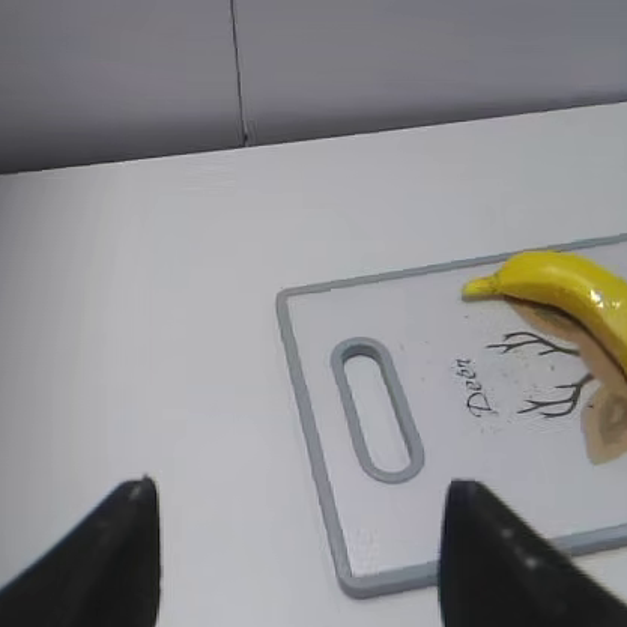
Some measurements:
Question: How far must the end effector move forward until its tips are level with the banana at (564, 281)?
Answer: About 0.370 meters

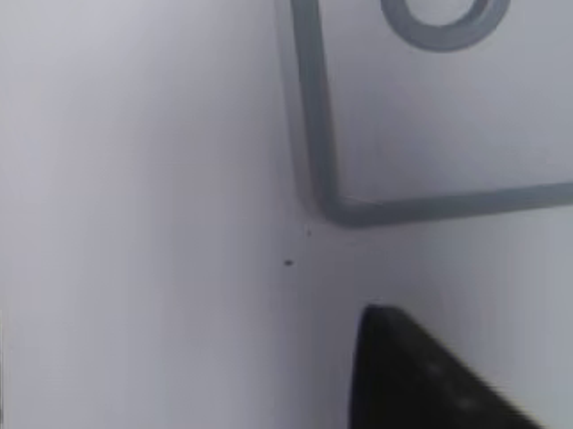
Question: How far must the end effector move forward until its tips are level with the handle?
Answer: About 0.171 meters

